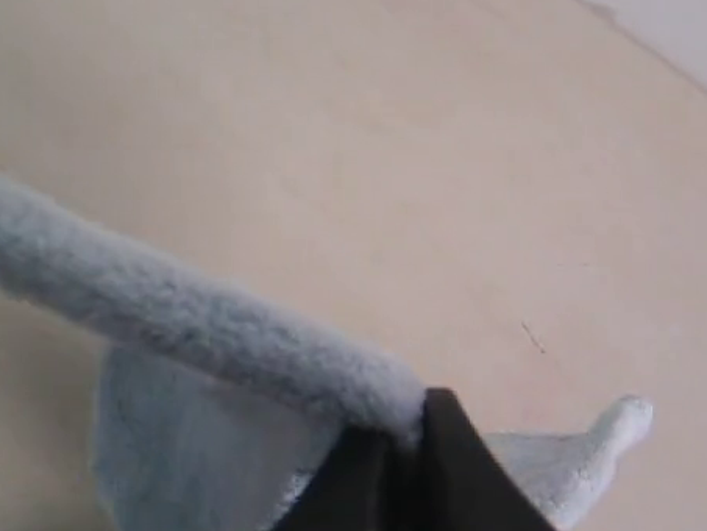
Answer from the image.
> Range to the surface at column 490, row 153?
Roughly 51.4 cm.
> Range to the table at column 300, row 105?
Roughly 51.4 cm.
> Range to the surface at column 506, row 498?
Roughly 8.6 cm.
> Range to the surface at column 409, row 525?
Roughly 11.1 cm.
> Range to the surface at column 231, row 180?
Roughly 48.8 cm.
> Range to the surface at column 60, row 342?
Roughly 44.3 cm.
